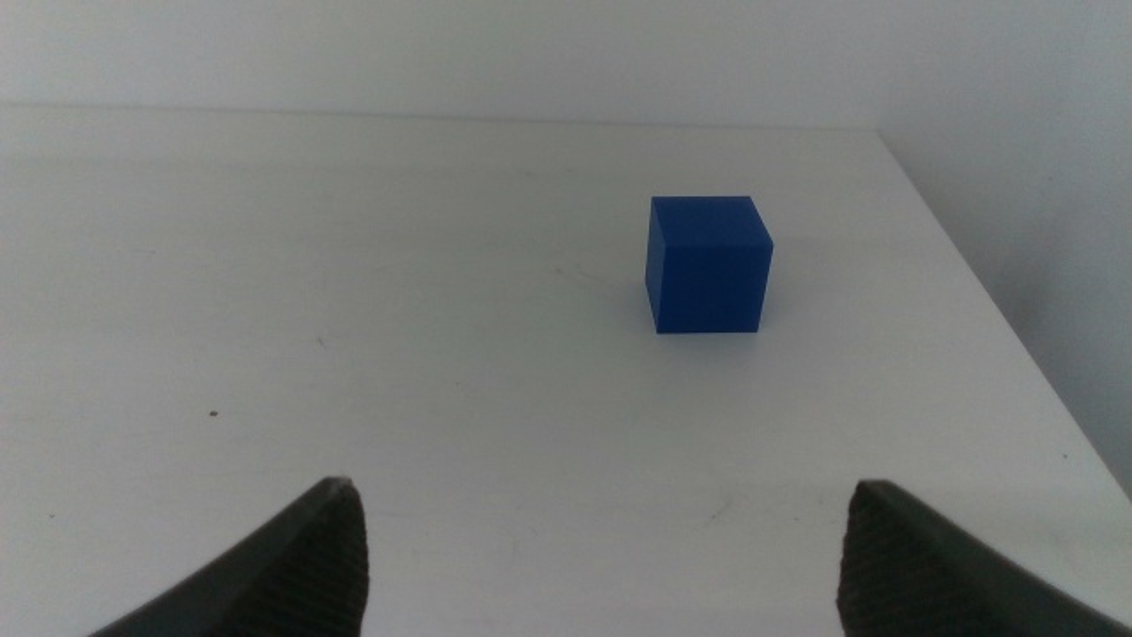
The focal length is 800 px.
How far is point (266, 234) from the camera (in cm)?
47.4
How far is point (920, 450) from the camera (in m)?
0.334
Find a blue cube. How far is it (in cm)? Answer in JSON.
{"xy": [708, 262], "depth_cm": 37.5}
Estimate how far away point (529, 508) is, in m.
0.306
